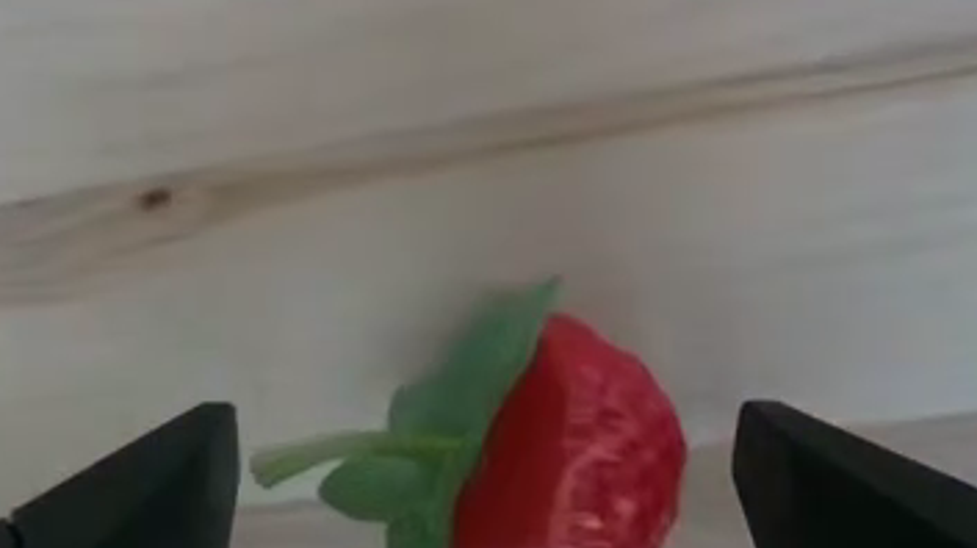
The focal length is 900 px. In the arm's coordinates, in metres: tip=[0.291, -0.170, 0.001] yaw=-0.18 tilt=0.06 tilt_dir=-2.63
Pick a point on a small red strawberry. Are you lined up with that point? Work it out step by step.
Small red strawberry: at (574, 488)
Spot straight below the gripper: (493, 448)
Error right in the picture ≈ 0.007 m
Error up in the picture ≈ 0.007 m (measured in the arm's xy plane; from this camera angle, the point appears below the landing spot)
Picture right, in the arm's axes = (cos(yaw), sin(yaw)) = (cos(-0.18), sin(-0.18)) = (0.984, -0.179)
Picture up, in the arm's axes = (-sin(yaw), cos(yaw)) = (0.179, 0.984)
Move = error right × picture right + error up × picture up = 0.007 × (0.984, -0.179) + 0.007 × (0.179, 0.984) = (0.008, 0.006) m
Goal = tip + move = (0.291, -0.170) + (0.008, 0.006) = (0.299, -0.164) m
Length of the move = √(0.008² + 0.006²) = 0.010 m
Lined up (within 0.02 m)? 0.010 < 0.02, so yes
